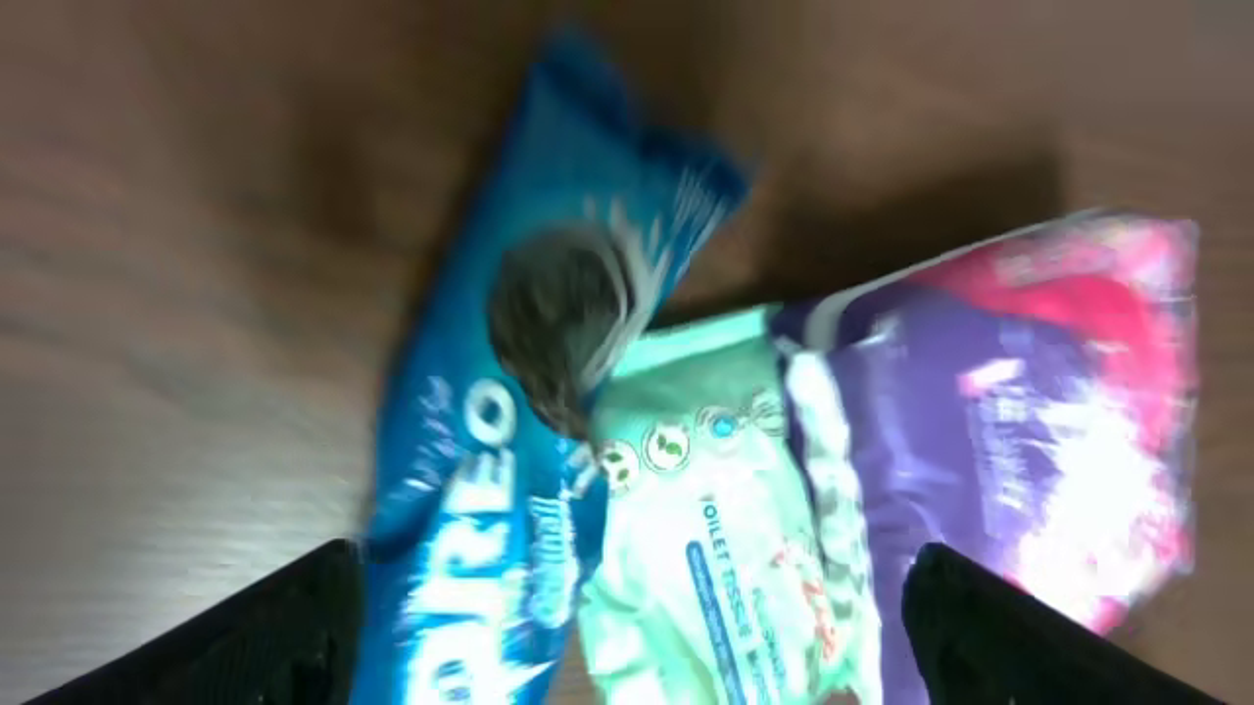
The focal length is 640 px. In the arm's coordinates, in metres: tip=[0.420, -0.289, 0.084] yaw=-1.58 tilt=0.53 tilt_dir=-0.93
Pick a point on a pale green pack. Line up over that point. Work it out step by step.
Pale green pack: at (729, 617)
Going straight down, the gripper lands at: (531, 478)
Gap right in the picture ≈ 0.055 m
Gap up in the picture ≈ -0.047 m
Picture right, in the arm's axes = (cos(yaw), sin(yaw)) = (cos(-1.58), sin(-1.58)) = (-0.009, -1.000)
Picture up, in the arm's axes = (-sin(yaw), cos(yaw)) = (1.000, -0.009)
Move = gap right · picture right + gap up · picture up = 0.055 · (-0.009, -1.000) + (-0.047) · (1.000, -0.009) = (-0.047, -0.055) m
Goal = tip + move = (0.420, -0.289) + (-0.047, -0.055) = (0.373, -0.344) m
Distance to move = √((-0.047)² + (-0.055)²) = 0.072 m
Lined up already (within 0.02 m)? 0.072 ≥ 0.02, so no
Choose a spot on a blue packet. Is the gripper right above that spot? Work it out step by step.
Blue packet: at (608, 196)
Going straight down, the gripper lands at: (531, 478)
Gap right in the picture ≈ 0.019 m
Gap up in the picture ≈ 0.061 m
Picture right, in the arm's axes = (cos(yaw), sin(yaw)) = (cos(-1.58), sin(-1.58)) = (-0.009, -1.000)
Picture up, in the arm's axes = (-sin(yaw), cos(yaw)) = (1.000, -0.009)
Move = gap right · picture right + gap up · picture up = 0.019 · (-0.009, -1.000) + 0.061 · (1.000, -0.009) = (0.061, -0.020) m
Goal = tip + move = (0.420, -0.289) + (0.061, -0.020) = (0.481, -0.309) m
Distance to move = √(0.061² + (-0.020)²) = 0.064 m
Lined up (within 0.02 m)? 0.064 ≥ 0.02, so no
